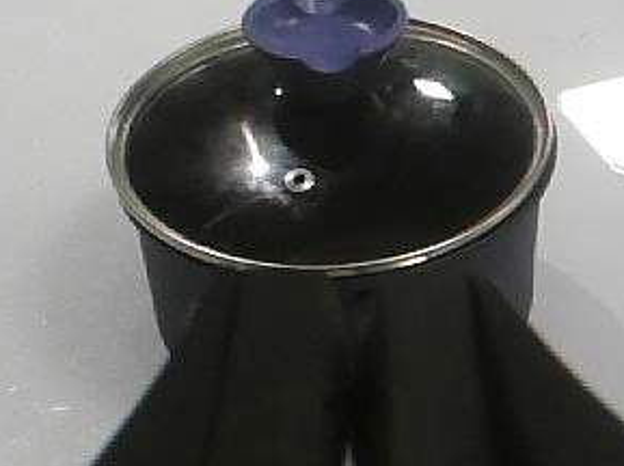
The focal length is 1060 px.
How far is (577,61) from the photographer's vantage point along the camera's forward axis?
0.59 meters

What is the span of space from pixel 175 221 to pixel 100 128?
0.22 m

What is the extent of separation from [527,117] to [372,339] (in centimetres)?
31.2

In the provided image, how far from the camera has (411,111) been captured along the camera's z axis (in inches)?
15.84

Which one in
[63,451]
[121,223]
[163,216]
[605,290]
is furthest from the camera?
[121,223]

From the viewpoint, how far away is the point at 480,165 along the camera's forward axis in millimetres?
385

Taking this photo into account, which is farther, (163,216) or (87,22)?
(87,22)

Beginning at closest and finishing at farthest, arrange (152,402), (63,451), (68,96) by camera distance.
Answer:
(152,402) < (63,451) < (68,96)

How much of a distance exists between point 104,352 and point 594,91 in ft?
0.95

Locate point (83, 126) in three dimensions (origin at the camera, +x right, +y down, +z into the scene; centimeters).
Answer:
(-12.3, -5.8, 57.6)

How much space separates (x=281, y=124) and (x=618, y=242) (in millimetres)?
174

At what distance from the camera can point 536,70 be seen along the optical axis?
58.5cm

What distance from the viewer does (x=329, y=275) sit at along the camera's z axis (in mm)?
345

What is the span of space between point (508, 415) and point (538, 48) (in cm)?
53.7

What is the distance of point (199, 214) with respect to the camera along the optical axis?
0.38 meters

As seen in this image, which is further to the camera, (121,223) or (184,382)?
(121,223)

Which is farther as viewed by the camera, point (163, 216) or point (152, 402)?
point (163, 216)

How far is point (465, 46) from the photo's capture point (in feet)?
1.45

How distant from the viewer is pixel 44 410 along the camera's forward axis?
0.43m

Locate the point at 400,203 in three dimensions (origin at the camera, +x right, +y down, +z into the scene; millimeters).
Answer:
(30, -10, 365)

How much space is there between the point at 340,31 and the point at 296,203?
0.222 feet

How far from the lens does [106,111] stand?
586mm

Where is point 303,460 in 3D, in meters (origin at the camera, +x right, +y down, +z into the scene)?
(-0.001, 0.018, 0.087)
